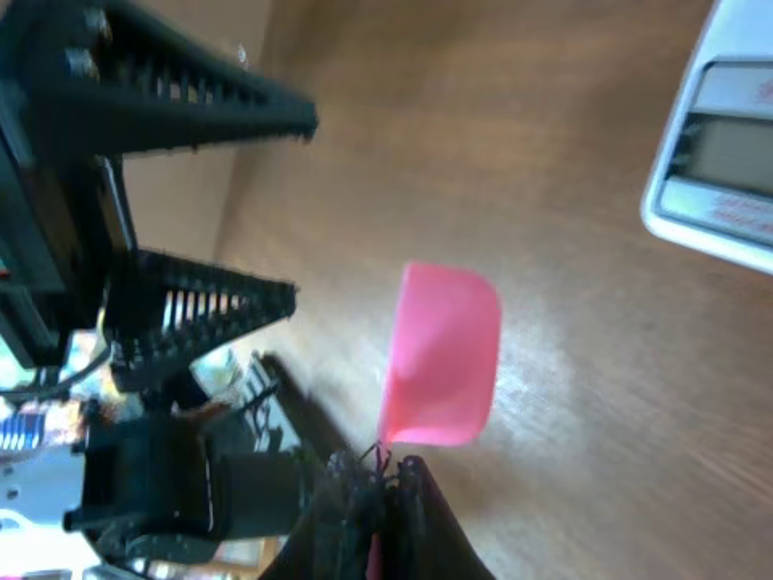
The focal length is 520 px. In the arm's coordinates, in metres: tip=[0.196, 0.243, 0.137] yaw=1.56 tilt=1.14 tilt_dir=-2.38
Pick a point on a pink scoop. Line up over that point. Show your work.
Pink scoop: at (442, 377)
Where the gripper would land: (758, 466)
Gap right in the picture ≈ 0.005 m, ignoring height (the point only appears left of the landing spot because of the viewpoint)
Gap up in the picture ≈ 0.019 m
Picture right, in the arm's axes = (cos(yaw), sin(yaw)) = (cos(1.56), sin(1.56)) = (0.011, 1.000)
Picture up, in the arm's axes = (-sin(yaw), cos(yaw)) = (-1.000, 0.011)
Move = gap right * picture right + gap up * picture up = 0.005 * (0.011, 1.000) + 0.019 * (-1.000, 0.011) = (-0.019, 0.005) m
New position = tip + move = (0.196, 0.243) + (-0.019, 0.005) = (0.177, 0.248) m
Distance to move = sqrt((-0.019)^2 + 0.005^2) = 0.01965 m
Lined up to begin with (within 0.02 m)? 0.01965 < 0.02, so yes
